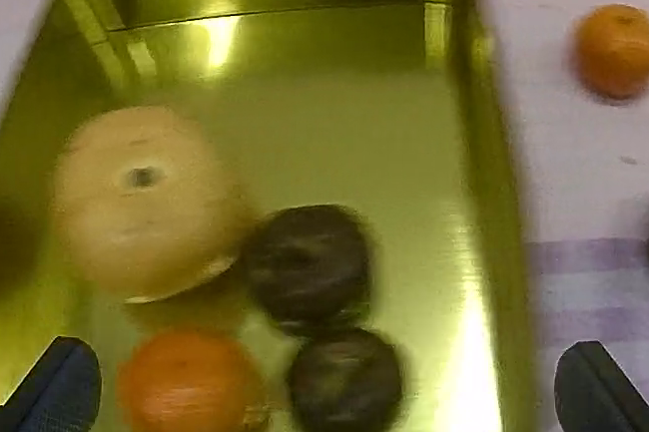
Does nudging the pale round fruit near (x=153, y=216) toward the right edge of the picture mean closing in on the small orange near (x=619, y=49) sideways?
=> yes
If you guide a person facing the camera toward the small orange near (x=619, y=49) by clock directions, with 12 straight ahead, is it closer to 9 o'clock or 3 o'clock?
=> 9 o'clock
